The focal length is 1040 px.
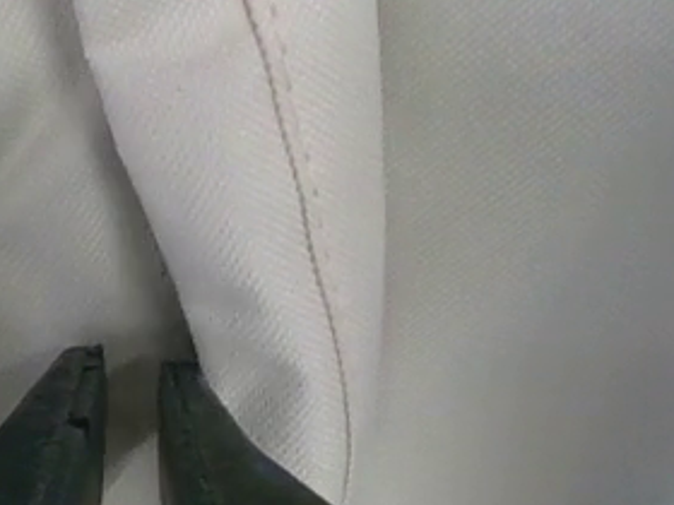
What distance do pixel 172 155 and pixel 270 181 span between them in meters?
0.01

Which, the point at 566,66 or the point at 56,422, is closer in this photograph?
the point at 56,422

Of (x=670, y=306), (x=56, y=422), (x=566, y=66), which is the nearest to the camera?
(x=56, y=422)

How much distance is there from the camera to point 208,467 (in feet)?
0.32

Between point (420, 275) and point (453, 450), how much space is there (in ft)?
0.13

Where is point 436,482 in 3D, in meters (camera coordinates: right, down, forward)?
(0.016, 0.039, 0.184)

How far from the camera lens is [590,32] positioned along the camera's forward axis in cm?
13.9

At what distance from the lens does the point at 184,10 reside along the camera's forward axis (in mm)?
113

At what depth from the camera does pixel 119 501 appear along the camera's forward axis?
0.507ft

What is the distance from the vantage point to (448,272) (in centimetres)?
15.8

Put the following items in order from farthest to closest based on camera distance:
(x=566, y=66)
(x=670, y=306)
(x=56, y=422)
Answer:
1. (x=670, y=306)
2. (x=566, y=66)
3. (x=56, y=422)

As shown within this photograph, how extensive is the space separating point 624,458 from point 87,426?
11.2 cm

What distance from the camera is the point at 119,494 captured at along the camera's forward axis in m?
0.15

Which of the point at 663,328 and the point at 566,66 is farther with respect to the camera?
the point at 663,328

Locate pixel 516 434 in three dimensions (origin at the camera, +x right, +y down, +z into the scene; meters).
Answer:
(0.029, 0.031, 0.184)

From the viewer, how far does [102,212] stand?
0.13 metres

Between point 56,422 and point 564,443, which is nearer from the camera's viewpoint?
point 56,422

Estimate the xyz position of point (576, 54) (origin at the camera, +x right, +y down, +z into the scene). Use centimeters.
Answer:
(2.9, -2.5, 14.0)

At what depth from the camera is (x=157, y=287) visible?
0.14 meters

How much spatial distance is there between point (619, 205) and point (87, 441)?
8.5 cm

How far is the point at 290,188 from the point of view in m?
0.13

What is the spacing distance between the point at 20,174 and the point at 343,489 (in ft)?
0.23
